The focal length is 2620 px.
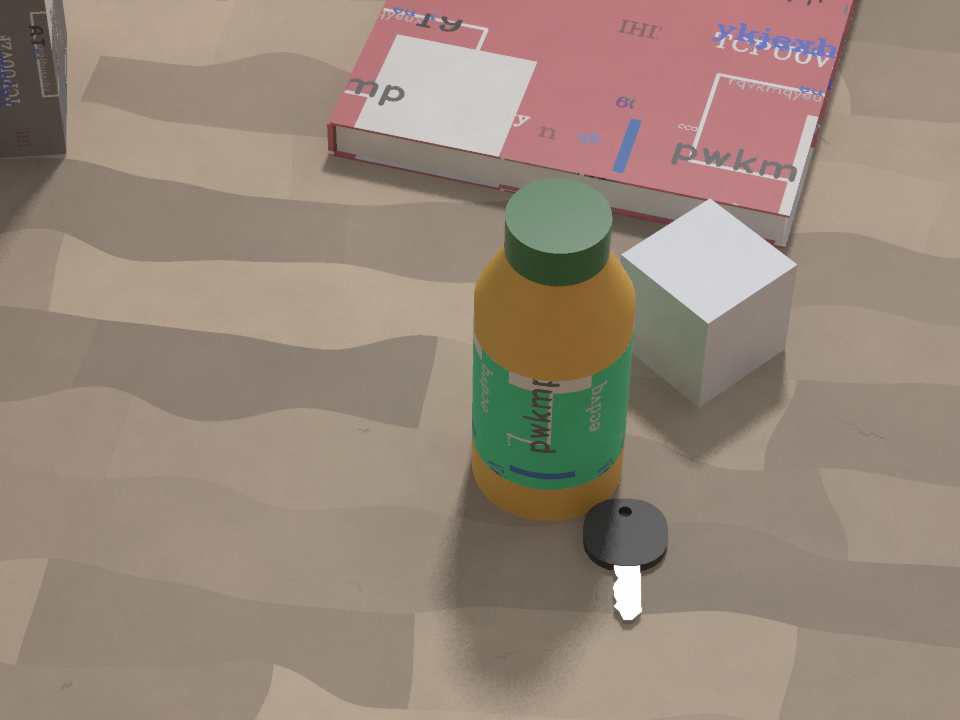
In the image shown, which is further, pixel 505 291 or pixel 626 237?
pixel 626 237

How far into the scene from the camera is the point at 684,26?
92.5 centimetres

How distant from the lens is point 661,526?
31.05 inches

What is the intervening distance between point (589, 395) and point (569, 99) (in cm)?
17.5

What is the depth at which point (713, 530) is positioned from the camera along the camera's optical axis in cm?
79.2

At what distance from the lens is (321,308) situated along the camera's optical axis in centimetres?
85.2

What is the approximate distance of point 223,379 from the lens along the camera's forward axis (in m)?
0.831

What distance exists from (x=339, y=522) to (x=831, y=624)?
0.493 feet

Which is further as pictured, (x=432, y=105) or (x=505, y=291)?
(x=432, y=105)

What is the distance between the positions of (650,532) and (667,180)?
0.462 feet

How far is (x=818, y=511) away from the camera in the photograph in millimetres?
797

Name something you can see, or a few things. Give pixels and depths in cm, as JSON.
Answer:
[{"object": "cube", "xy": [708, 301], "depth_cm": 80.3}, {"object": "key", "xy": [625, 547], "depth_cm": 78.3}]

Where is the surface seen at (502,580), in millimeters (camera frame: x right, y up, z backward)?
(7, -66, -778)

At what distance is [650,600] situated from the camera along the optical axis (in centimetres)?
77.4

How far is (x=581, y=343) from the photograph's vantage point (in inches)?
29.07

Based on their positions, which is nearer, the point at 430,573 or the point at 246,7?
the point at 430,573

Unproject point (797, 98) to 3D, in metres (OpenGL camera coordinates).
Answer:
(0.109, 0.090, -0.900)

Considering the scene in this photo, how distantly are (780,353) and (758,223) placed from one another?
5.3cm
